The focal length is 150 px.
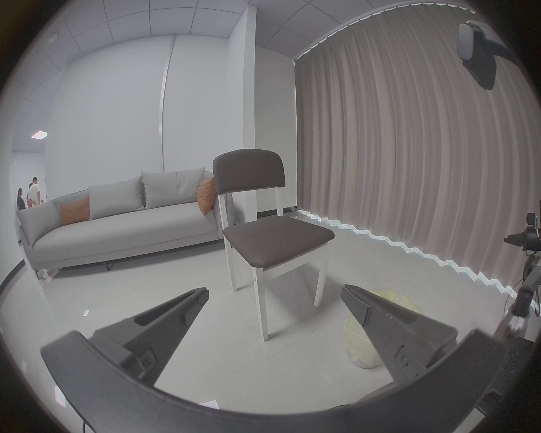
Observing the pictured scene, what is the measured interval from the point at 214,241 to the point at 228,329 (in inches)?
41.78

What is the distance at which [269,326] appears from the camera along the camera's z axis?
0.605 meters

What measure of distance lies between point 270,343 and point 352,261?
0.894m

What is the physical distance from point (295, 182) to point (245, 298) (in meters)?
2.119

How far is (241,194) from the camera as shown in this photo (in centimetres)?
141.6

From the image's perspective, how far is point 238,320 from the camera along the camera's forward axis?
2.077ft

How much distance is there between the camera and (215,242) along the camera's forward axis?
1498 millimetres

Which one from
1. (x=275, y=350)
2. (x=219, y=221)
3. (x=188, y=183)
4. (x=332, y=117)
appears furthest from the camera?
(x=332, y=117)

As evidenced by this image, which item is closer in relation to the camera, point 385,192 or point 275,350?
point 275,350

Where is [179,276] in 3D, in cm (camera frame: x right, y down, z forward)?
(-67.9, 43.3, 92.6)

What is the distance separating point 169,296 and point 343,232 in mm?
1811

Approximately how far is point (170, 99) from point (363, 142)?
2378mm

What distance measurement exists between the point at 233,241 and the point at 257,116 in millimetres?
2105

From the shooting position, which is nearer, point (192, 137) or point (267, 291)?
point (267, 291)

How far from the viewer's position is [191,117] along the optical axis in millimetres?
1437

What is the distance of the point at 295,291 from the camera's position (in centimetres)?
83.2

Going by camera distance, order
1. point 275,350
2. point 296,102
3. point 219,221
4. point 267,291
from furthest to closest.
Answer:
point 296,102 > point 219,221 > point 267,291 > point 275,350

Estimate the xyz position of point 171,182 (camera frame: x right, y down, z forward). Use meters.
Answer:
(-1.032, -0.366, 1.309)

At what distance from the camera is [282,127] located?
2.130 m

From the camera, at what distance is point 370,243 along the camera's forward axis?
1.341m

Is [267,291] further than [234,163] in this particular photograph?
Yes

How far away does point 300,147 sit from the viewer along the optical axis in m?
2.284

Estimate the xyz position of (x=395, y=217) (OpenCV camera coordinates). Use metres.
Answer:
(1.303, -0.009, 1.234)
